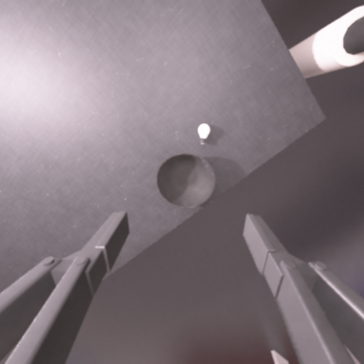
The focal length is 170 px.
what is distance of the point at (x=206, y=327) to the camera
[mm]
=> 1953mm.
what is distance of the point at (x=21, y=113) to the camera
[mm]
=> 434mm.
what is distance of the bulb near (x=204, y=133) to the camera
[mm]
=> 392mm.
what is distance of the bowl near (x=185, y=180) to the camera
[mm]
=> 464mm.
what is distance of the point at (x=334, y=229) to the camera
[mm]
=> 1331mm.
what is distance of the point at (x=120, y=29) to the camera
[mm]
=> 352mm.
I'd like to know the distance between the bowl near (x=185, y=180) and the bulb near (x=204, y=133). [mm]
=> 135mm.
